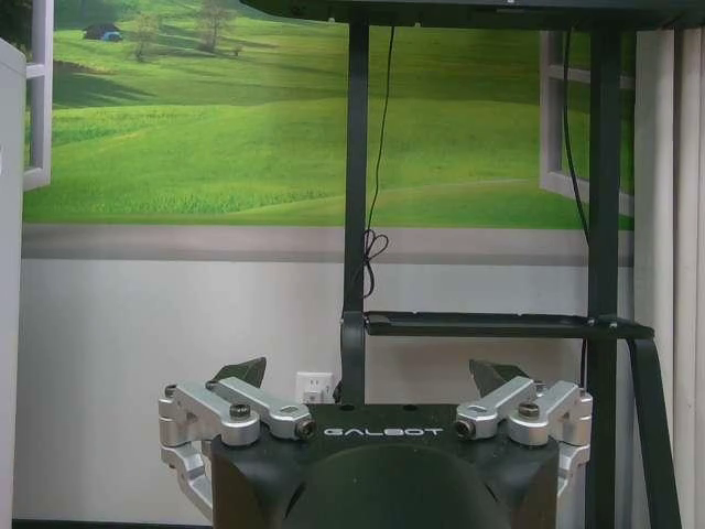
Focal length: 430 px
Estimate how far the black TV stand at column 358, row 220 lies from the point at column 524, row 269 in the physical scene.
~419 mm.
Estimate how far the point at column 63, row 140 lies from the point at column 61, row 408 in the physical scene.
~637 mm.
Estimate how far the point at column 407, row 385 lies from the point at column 41, row 241 in the physical scene.
~926 mm.
Estimate how far the point at column 100, row 142 lies from the point at column 67, row 237 in the physical scene.
~238 mm.
